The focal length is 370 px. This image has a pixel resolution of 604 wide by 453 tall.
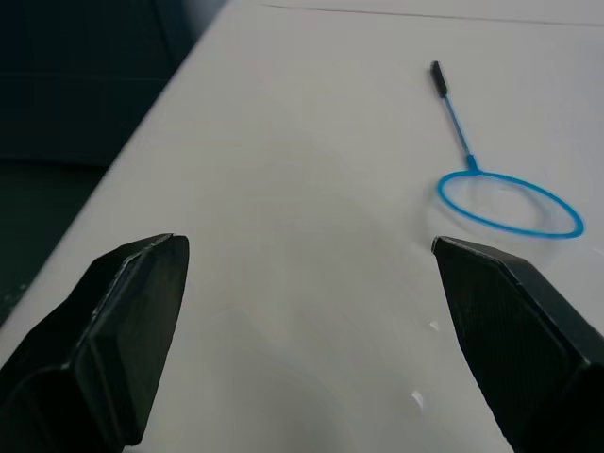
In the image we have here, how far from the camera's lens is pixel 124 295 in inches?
2.51

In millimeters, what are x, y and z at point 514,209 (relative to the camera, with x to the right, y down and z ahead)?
(115, -9, 195)

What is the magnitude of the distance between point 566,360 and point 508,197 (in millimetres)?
166

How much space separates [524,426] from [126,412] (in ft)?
0.226

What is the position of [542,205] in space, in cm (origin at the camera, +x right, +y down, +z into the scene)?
(13.0, -1.1, 19.5)

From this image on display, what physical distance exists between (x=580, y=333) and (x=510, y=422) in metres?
0.022

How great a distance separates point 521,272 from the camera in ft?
0.229

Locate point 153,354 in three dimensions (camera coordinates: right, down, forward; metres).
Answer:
(-0.029, 0.026, 0.074)

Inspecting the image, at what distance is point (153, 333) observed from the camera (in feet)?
0.242

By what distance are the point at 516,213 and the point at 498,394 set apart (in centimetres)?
15.0

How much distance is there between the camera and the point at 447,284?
3.72 inches

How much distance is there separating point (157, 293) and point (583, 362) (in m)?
0.075

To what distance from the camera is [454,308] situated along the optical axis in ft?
0.295

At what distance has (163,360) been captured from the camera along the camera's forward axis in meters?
0.079

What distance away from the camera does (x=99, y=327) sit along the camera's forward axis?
0.057 metres

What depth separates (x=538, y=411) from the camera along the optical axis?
0.061 metres

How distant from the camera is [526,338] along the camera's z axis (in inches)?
2.49
